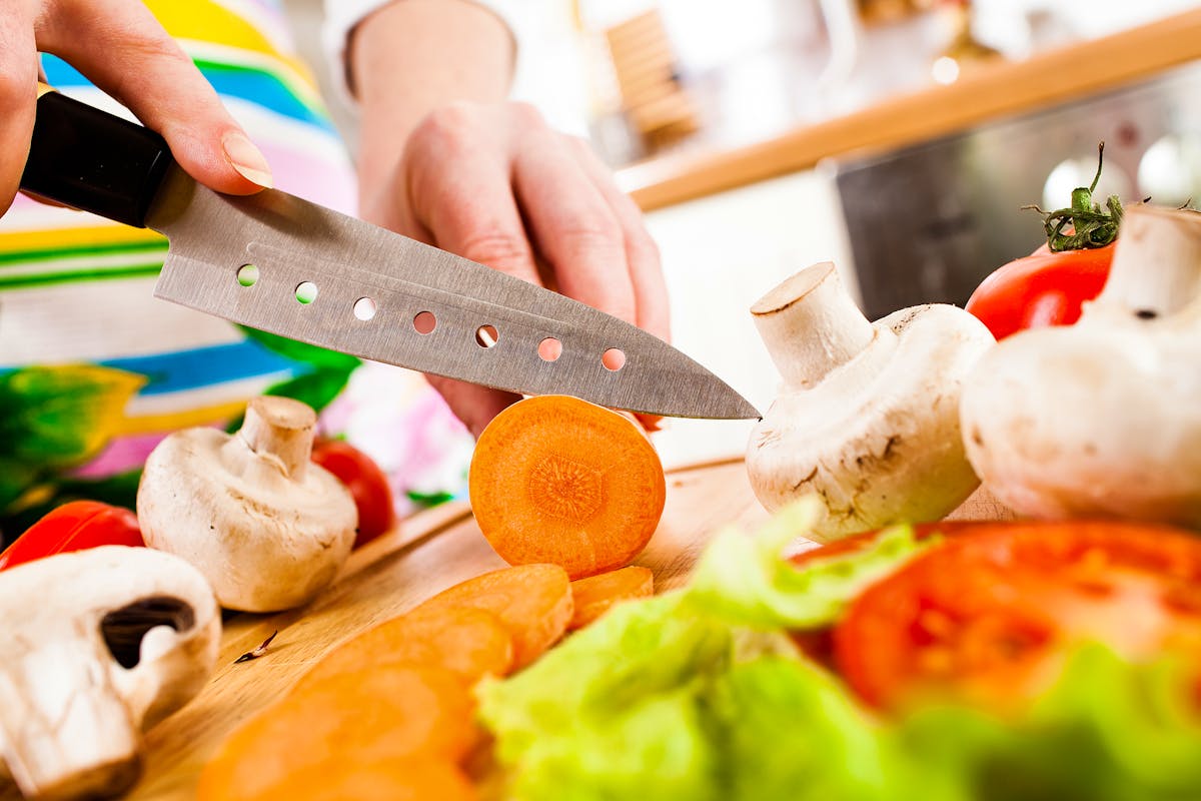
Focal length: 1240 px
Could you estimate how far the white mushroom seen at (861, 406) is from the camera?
The camera sees the white mushroom seen at (861, 406) at a depth of 26.8 centimeters.
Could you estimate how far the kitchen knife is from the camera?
The camera sees the kitchen knife at a depth of 34.0 centimeters.
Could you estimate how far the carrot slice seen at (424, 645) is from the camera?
The camera sees the carrot slice seen at (424, 645) at a depth of 23.7 centimeters.
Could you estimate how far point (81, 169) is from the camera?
The camera sees point (81, 169) at a depth of 33.5 centimeters.
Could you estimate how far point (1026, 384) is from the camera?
The camera sees point (1026, 384) at a depth of 21.7 centimeters.
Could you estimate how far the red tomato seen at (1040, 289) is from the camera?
The camera sees the red tomato seen at (1040, 289) at a depth of 31.8 centimeters.
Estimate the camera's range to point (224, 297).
In this image, the depth of point (224, 297) is roughly 33.9 centimeters.
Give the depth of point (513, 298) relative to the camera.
Point (513, 298) is at a depth of 34.3 centimeters.
